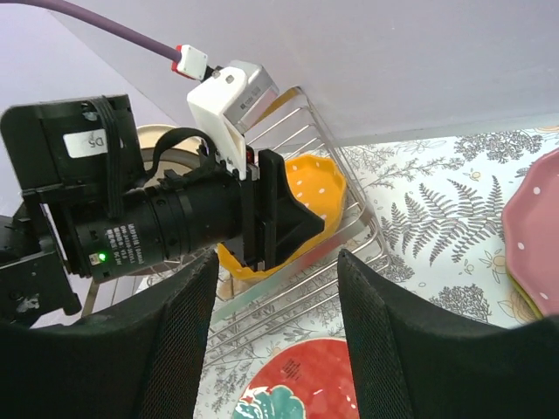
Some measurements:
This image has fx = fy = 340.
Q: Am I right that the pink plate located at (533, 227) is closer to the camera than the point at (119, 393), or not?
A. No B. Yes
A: A. No
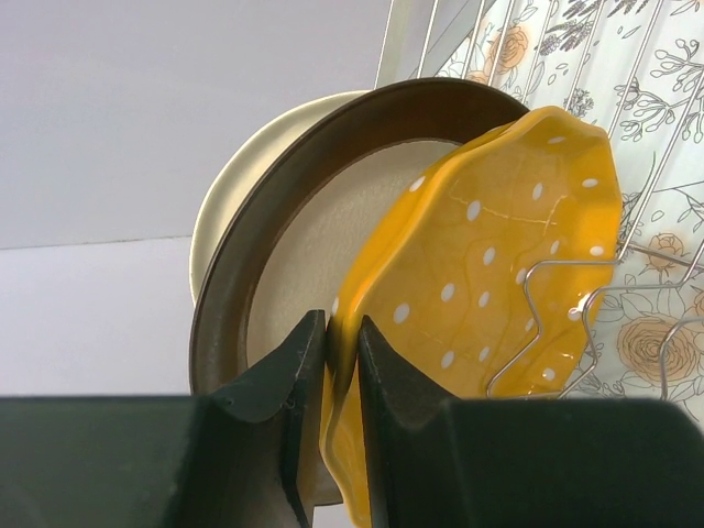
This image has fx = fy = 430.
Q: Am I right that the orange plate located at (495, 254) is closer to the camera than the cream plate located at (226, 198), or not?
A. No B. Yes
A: B. Yes
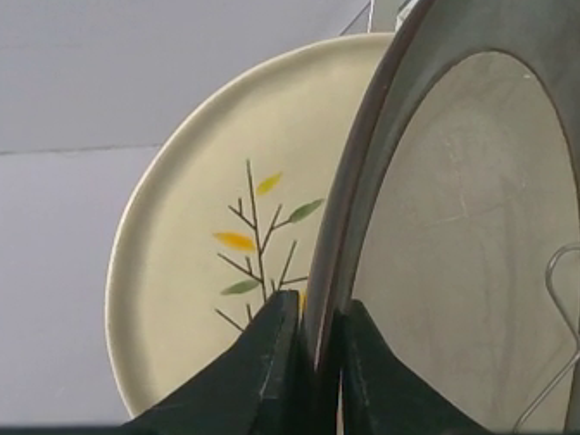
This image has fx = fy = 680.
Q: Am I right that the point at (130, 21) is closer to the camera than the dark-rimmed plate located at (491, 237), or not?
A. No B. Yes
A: A. No
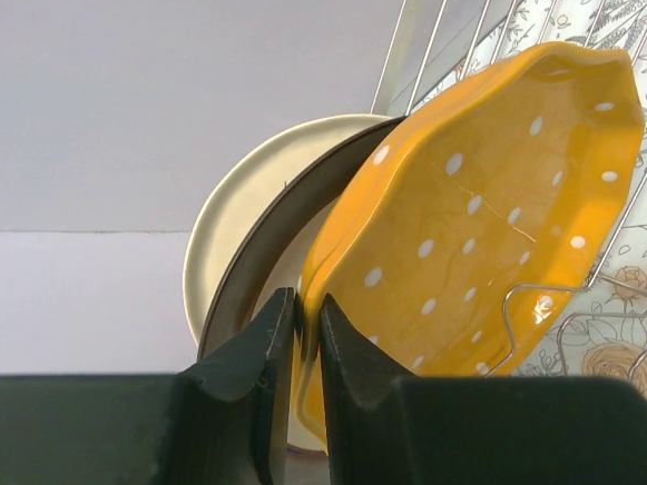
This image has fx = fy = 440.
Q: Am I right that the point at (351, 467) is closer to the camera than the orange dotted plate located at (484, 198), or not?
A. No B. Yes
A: B. Yes
